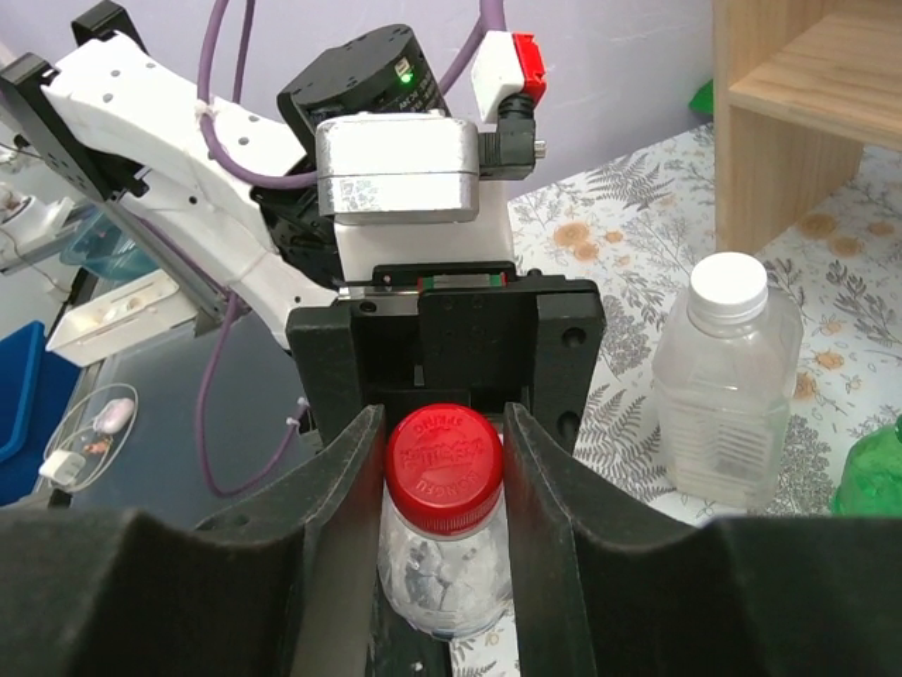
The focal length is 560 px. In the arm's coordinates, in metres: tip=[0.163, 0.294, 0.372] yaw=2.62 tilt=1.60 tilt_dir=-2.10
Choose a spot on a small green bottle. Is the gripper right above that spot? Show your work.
Small green bottle: at (868, 490)
Spot straight below the gripper: (446, 415)
Error right in the picture ≈ 0.176 m
Error up in the picture ≈ 0.072 m (measured in the arm's xy plane; from this camera angle, the point appears below the landing spot)
Picture right, in the arm's axes = (cos(yaw), sin(yaw)) = (cos(2.62), sin(2.62)) = (-0.867, 0.498)
Picture up, in the arm's axes = (-sin(yaw), cos(yaw)) = (-0.498, -0.867)
Move = error right * picture right + error up * picture up = 0.176 * (-0.867, 0.498) + 0.072 * (-0.498, -0.867) = (-0.188, 0.025) m
Target = tip + move = (0.163, 0.294) + (-0.188, 0.025) = (-0.025, 0.319) m
Length of the move = sqrt((-0.188)^2 + 0.025^2) = 0.190 m
Lined up (within 0.02 m)? 0.190 >= 0.02, so no
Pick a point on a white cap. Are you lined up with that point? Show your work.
White cap: at (727, 282)
Spot straight below the gripper: (446, 415)
Error right in the picture ≈ 0.115 m
Error up in the picture ≈ 0.141 m
Picture right, in the arm's axes = (cos(yaw), sin(yaw)) = (cos(2.62), sin(2.62)) = (-0.867, 0.498)
Picture up, in the arm's axes = (-sin(yaw), cos(yaw)) = (-0.498, -0.867)
Move = error right * picture right + error up * picture up = 0.115 * (-0.867, 0.498) + 0.141 * (-0.498, -0.867) = (-0.170, -0.065) m
Target = tip + move = (0.163, 0.294) + (-0.170, -0.065) = (-0.007, 0.229) m
Length of the move = sqrt((-0.170)^2 + (-0.065)^2) = 0.182 m
Lined up (within 0.02 m)? 0.182 >= 0.02, so no
